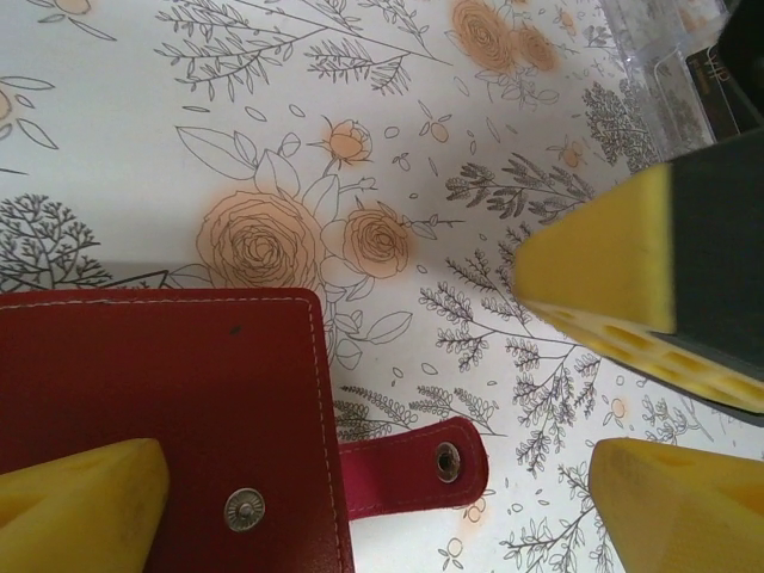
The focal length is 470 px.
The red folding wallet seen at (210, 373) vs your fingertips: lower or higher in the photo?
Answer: higher
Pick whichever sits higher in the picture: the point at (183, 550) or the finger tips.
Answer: the finger tips
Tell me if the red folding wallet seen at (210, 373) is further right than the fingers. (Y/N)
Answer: N
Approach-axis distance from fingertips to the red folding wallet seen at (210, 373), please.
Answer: 0.019 metres
